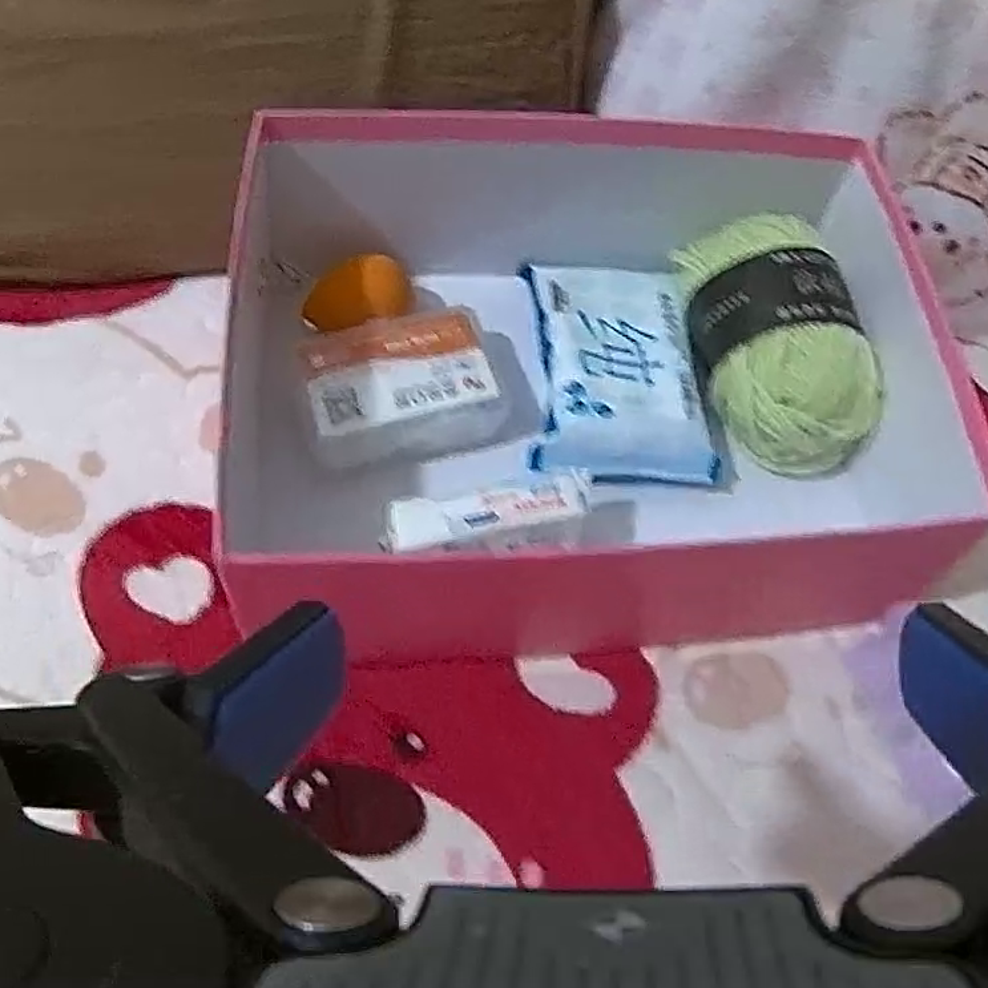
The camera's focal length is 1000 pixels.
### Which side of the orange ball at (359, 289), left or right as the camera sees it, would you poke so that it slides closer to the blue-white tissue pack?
left

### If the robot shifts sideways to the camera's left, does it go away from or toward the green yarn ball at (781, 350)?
away from

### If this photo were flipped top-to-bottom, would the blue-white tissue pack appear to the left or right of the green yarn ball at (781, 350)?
left

